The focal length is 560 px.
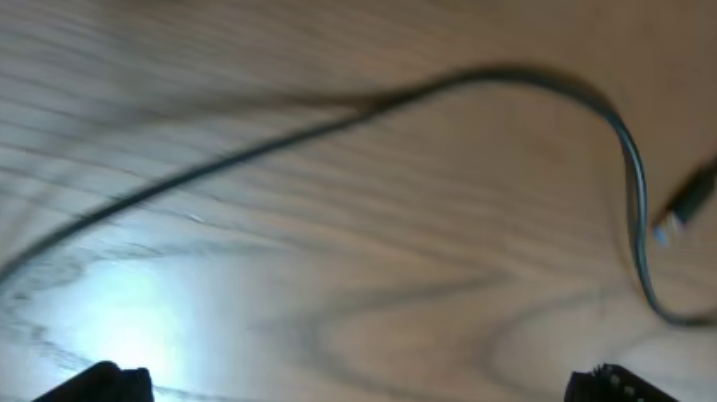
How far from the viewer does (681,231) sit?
0.30m

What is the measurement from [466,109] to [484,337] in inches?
4.70

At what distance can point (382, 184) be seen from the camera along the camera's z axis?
0.744ft

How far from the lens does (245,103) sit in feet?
0.64

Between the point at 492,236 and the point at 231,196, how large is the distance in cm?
12.1

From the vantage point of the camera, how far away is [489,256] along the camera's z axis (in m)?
0.26

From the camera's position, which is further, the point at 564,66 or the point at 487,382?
the point at 487,382

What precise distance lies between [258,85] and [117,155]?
0.174 ft

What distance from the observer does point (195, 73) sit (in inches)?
7.33

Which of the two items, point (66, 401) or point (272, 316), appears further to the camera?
point (272, 316)

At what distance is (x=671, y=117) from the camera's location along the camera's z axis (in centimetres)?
27.0

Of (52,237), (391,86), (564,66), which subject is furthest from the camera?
(564,66)

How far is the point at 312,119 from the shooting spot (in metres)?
0.21

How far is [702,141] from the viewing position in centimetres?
28.4

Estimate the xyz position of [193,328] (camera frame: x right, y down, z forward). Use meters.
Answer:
(-0.065, 0.051, 0.220)

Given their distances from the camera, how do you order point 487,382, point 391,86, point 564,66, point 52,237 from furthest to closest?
point 487,382 > point 564,66 > point 391,86 > point 52,237

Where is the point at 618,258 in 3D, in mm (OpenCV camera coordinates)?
(137, 30, 294)

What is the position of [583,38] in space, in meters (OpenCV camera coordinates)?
(0.095, -0.069, 0.235)

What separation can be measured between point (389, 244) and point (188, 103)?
0.330 ft

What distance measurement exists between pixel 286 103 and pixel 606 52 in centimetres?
14.3

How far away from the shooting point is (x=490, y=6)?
0.706ft

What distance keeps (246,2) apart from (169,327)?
0.12 meters

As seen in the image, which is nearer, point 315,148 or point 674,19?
point 315,148
